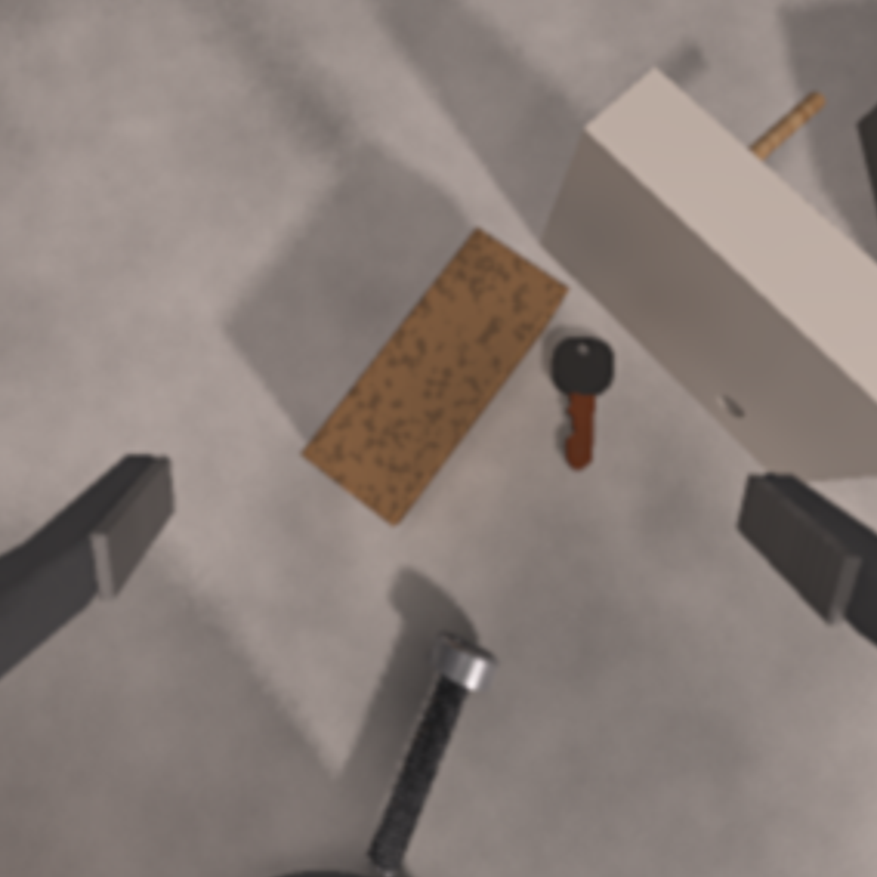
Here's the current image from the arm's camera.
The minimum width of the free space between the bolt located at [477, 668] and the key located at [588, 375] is 0.059 m.
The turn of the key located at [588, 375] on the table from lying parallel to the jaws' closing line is 86 degrees.
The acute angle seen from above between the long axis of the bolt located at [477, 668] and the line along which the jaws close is 68 degrees.
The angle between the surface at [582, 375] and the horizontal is 1 degree.
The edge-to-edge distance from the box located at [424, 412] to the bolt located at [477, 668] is 0.032 m.
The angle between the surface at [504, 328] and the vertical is 90 degrees.
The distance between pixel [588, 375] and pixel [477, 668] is 0.092 m.
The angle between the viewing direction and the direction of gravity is 7 degrees.
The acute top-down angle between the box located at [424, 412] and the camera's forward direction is 32 degrees.
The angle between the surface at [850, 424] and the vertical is 0 degrees.
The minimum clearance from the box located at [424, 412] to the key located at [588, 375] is 0.006 m.
